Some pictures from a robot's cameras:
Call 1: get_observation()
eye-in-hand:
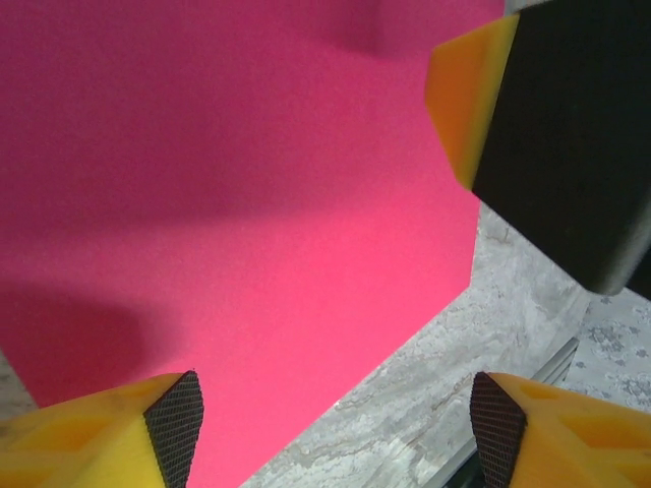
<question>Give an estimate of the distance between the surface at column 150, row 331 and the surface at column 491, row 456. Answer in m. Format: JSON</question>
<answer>{"estimate_m": 0.081}</answer>
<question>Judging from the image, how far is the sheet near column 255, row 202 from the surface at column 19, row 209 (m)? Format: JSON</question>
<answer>{"estimate_m": 0.050}</answer>
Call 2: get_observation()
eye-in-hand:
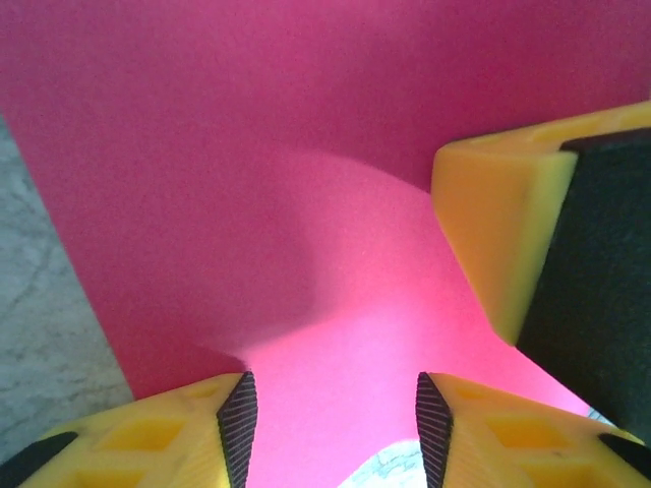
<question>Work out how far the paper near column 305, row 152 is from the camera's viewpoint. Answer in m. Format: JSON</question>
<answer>{"estimate_m": 0.081}</answer>
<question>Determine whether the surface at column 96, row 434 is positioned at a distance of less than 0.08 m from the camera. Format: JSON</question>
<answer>{"estimate": true}</answer>
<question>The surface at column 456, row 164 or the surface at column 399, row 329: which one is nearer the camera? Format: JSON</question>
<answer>{"estimate": "surface at column 456, row 164"}</answer>
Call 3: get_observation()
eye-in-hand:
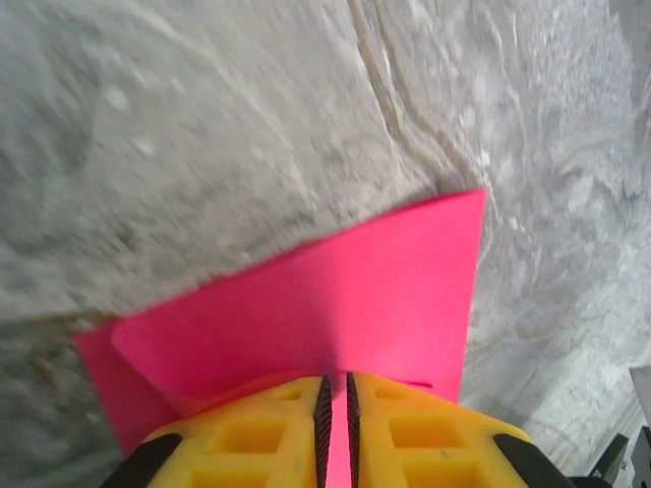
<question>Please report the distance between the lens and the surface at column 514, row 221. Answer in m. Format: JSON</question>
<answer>{"estimate_m": 0.135}</answer>
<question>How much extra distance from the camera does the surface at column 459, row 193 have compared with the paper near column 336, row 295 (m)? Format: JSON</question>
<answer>{"estimate_m": 0.022}</answer>
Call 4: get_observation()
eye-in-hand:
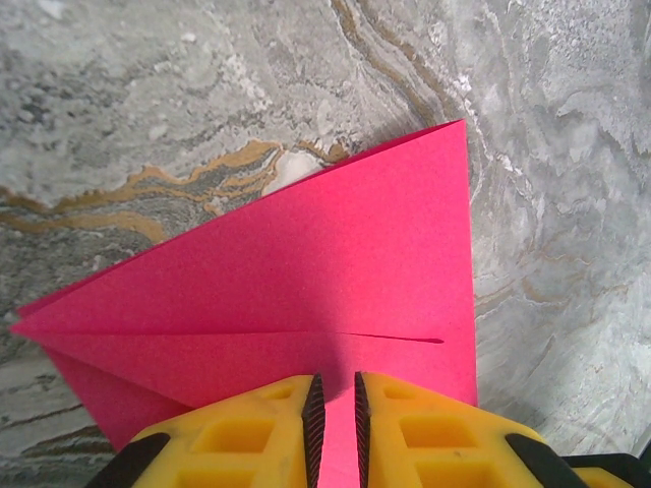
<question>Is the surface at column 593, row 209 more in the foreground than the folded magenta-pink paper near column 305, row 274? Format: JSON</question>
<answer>{"estimate": false}</answer>
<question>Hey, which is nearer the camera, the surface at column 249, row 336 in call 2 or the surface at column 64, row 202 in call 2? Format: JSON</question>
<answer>{"estimate": "surface at column 64, row 202 in call 2"}</answer>
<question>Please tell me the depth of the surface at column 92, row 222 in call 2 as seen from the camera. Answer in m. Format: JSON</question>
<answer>{"estimate_m": 0.062}</answer>
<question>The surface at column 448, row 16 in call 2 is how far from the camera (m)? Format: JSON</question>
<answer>{"estimate_m": 0.086}</answer>
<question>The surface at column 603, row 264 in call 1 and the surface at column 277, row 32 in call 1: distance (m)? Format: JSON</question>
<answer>{"estimate_m": 0.086}</answer>
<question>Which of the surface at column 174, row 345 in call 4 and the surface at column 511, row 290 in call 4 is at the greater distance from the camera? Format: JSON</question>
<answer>{"estimate": "surface at column 511, row 290 in call 4"}</answer>
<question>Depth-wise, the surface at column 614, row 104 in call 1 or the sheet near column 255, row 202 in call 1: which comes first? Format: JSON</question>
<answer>{"estimate": "surface at column 614, row 104 in call 1"}</answer>
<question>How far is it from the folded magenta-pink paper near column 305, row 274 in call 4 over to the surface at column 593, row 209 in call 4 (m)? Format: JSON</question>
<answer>{"estimate_m": 0.158}</answer>
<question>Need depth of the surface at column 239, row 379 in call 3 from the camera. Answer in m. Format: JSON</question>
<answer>{"estimate_m": 0.076}</answer>
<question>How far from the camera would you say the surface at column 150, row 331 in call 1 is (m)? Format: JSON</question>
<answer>{"estimate_m": 0.096}</answer>
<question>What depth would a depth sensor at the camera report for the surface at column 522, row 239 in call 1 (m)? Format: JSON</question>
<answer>{"estimate_m": 0.271}</answer>
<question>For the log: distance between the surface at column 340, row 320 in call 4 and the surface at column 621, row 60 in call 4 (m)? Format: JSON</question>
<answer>{"estimate_m": 0.168}</answer>
